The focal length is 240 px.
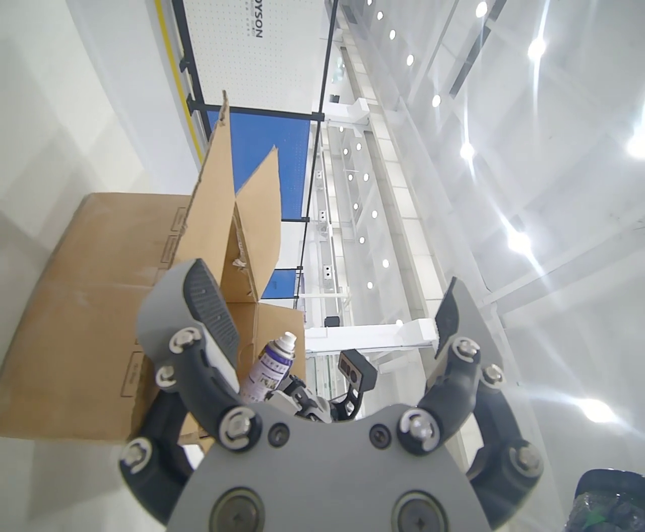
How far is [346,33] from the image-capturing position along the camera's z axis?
7778 mm

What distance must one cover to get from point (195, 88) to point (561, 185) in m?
4.545

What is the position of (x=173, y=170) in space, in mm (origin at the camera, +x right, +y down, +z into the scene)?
(-1202, -732, 1795)

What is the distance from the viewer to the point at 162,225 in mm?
245

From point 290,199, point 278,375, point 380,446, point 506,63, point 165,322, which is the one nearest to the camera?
point 380,446

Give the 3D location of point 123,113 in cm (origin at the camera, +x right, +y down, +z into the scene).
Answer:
(-110.7, -81.6, 120.7)

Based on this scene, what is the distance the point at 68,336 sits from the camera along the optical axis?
183 millimetres

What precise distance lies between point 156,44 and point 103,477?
225.8 cm

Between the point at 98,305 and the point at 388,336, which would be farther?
the point at 388,336

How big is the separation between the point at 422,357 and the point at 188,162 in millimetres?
5500

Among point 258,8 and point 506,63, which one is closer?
point 258,8

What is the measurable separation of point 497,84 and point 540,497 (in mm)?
6747

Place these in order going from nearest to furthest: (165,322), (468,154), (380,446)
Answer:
(380,446), (165,322), (468,154)

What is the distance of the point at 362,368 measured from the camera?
0.355m

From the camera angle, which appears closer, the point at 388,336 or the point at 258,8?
the point at 258,8

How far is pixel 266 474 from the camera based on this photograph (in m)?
0.051

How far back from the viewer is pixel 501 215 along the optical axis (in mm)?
4025

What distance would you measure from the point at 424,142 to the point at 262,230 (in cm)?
639.9

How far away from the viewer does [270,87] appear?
196.6cm

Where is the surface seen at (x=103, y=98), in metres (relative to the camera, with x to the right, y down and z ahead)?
(-0.273, -0.201, 0.265)

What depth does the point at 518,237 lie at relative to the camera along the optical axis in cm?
379.3

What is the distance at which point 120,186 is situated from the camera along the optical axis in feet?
1.018

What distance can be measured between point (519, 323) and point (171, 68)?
5419mm
